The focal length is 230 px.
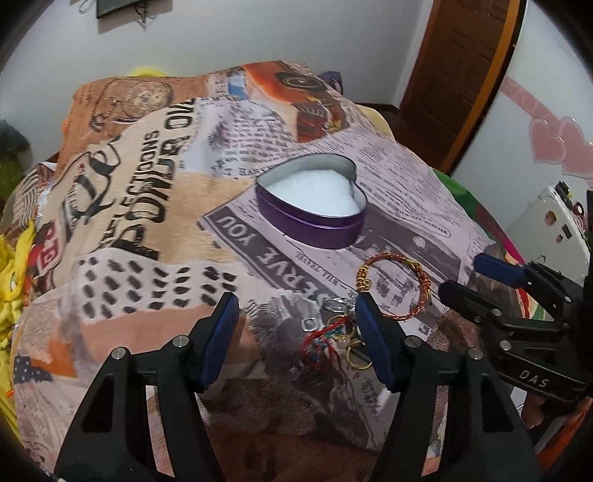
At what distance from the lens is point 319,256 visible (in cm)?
18.4

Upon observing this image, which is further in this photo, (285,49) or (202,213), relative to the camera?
(285,49)

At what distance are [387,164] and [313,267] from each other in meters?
0.189

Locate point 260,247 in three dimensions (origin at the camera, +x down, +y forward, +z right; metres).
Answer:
(0.007, 0.184, -0.030)

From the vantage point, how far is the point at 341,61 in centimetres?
126.4

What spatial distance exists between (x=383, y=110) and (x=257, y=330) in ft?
7.641

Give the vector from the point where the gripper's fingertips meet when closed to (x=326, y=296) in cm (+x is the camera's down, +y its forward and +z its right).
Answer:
(0.7, 3.1, 2.1)

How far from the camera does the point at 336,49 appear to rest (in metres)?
1.167

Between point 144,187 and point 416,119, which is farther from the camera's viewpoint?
point 416,119

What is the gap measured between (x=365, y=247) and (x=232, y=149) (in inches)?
7.50

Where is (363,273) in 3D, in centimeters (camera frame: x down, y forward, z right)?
(2.7, 17.2, 5.1)

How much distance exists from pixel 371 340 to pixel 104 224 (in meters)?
0.226

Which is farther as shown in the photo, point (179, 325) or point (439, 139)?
point (439, 139)

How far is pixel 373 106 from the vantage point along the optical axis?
1764 millimetres

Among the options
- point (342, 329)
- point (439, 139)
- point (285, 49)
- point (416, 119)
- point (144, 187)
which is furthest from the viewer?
point (416, 119)

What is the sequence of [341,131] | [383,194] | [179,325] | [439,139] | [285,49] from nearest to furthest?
[179,325] → [383,194] → [341,131] → [285,49] → [439,139]

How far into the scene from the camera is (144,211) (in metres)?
0.156

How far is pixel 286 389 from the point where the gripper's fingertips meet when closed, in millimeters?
53

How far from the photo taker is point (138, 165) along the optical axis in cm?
21.9

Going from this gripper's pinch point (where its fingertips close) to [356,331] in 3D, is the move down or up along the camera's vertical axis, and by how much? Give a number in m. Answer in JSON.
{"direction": "down", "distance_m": 0.028}

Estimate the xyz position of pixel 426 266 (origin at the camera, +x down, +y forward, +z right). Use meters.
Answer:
(0.024, 0.178, 0.114)

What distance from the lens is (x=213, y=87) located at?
0.521 meters

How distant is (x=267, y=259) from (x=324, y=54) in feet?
5.364

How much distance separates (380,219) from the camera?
0.697ft

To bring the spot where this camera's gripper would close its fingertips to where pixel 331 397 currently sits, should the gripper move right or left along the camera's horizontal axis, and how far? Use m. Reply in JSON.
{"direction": "right", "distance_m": 0.020}

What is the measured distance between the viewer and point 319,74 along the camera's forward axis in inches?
51.64

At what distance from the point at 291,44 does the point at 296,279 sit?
1.510 m
